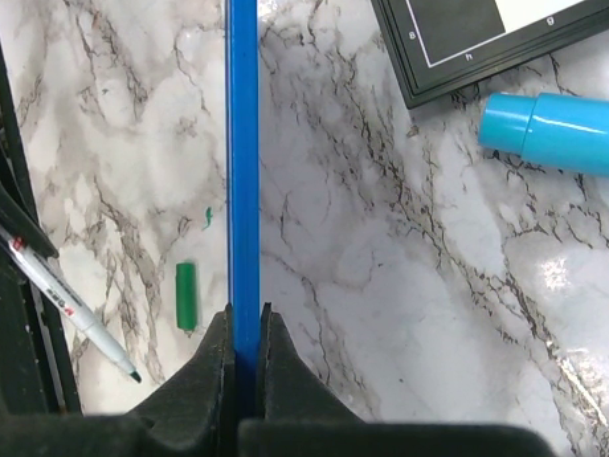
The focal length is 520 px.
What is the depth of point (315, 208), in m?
0.299
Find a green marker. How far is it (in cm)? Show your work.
Pixel: (184, 277)
Endpoints: (186, 261), (186, 330)
Span in pixels = 330 - 261 = 69 px
Physical span ~ 4.4 cm
Distance from the camera = focal length * physical span / span in pixels = 520 * 4.4 / 69 = 33.2 cm
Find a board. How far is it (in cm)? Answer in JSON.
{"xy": [470, 8], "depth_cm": 24.0}
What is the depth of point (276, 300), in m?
0.313
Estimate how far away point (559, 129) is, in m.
0.221
